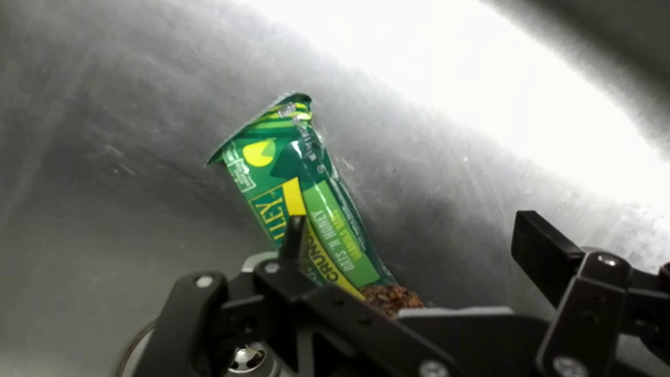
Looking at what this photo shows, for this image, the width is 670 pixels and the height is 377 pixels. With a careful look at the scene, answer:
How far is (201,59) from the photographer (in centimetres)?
17.5

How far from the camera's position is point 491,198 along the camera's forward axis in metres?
0.196

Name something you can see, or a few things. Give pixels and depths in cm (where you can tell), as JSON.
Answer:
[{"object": "packet", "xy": [313, 201], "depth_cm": 16.6}, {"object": "drain", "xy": [248, 358]}]

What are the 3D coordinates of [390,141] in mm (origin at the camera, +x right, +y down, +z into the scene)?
(25, -21, 188)

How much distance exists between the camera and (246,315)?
0.349 ft

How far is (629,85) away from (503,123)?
0.207ft

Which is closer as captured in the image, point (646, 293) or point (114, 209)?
point (646, 293)

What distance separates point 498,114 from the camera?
188 mm

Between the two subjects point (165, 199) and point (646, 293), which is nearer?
point (646, 293)

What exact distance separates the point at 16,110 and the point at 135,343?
0.126m

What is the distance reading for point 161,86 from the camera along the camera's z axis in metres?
0.176

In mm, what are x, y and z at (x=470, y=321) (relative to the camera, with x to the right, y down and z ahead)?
(32, 33, 92)

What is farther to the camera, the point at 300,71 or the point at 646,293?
the point at 300,71

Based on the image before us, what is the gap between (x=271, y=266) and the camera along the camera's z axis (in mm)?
114

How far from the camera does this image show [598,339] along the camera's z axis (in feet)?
0.250

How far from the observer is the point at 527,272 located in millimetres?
152

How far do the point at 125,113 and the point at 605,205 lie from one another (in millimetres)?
242

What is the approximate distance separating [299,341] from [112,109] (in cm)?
14.4
